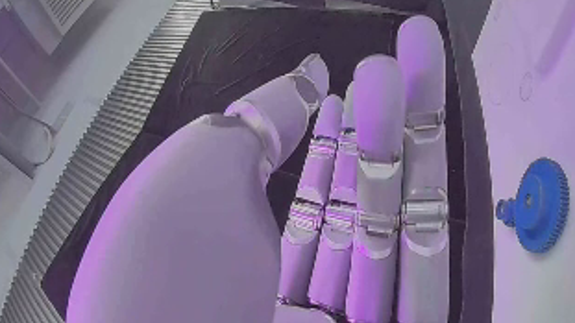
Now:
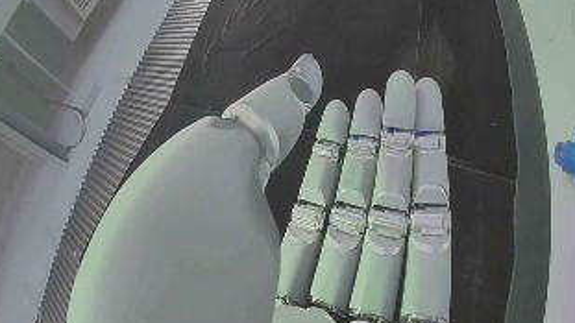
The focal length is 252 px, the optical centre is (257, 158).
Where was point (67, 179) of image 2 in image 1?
[31, 197]
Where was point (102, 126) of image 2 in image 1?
[72, 146]
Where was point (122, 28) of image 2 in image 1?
[99, 50]
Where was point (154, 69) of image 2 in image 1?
[128, 94]
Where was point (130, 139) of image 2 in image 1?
[99, 163]
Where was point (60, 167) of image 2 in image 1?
[24, 183]
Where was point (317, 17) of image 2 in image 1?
[289, 63]
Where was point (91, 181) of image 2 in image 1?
[56, 202]
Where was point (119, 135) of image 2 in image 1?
[87, 158]
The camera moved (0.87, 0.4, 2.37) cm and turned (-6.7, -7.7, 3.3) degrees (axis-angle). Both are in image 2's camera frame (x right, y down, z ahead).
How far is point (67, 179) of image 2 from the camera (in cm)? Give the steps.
Match in image 1: (31, 197)
Lens distortion: too large to triangulate
Depth by eye ≈ 108.9 cm
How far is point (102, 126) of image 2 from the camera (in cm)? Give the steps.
Match in image 1: (72, 146)
Lens distortion: too large to triangulate
Depth by eye ≈ 114.5 cm
